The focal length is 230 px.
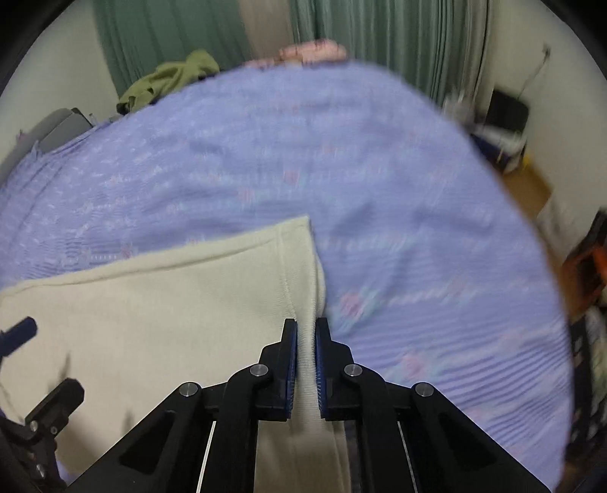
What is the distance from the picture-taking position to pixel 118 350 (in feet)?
0.478

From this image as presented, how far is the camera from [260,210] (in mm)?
201

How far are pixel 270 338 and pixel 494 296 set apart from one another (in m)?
0.184

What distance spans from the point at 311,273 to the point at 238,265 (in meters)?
0.063

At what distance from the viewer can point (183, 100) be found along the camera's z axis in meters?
0.514

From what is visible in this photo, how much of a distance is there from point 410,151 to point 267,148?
187mm

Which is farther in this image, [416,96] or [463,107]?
[463,107]

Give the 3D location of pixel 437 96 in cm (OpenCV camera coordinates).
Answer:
(105.7, -133.8, 133.2)

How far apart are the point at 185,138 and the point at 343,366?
15.33 inches

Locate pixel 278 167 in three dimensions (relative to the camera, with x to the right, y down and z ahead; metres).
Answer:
(-0.032, -0.102, 0.240)

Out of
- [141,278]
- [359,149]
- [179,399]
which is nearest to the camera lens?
[179,399]

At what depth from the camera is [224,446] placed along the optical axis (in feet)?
0.144

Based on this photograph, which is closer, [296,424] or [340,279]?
[296,424]

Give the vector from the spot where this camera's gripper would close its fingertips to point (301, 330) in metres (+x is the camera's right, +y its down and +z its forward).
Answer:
(-0.005, 0.010, 0.023)

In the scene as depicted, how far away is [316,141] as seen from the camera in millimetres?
275

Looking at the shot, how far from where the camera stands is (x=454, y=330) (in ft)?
0.449

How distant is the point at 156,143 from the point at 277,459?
46.8 cm

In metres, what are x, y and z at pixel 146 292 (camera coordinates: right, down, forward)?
(-0.147, 0.028, 0.176)

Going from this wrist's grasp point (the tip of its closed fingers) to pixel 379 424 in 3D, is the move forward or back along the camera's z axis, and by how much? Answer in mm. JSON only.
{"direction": "back", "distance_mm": 77}

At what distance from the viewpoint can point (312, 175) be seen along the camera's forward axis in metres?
0.230

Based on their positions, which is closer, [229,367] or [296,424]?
[296,424]

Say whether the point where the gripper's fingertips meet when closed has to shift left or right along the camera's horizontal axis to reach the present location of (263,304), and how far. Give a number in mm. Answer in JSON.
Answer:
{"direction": "left", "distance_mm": 34}

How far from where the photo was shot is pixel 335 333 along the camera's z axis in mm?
142

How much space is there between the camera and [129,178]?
26.4 cm

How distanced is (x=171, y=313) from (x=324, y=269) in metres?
0.130

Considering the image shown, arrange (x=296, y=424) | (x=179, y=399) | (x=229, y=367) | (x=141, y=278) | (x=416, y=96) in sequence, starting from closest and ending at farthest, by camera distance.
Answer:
(x=179, y=399)
(x=296, y=424)
(x=229, y=367)
(x=141, y=278)
(x=416, y=96)

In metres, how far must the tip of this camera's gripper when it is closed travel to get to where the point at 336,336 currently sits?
0.023
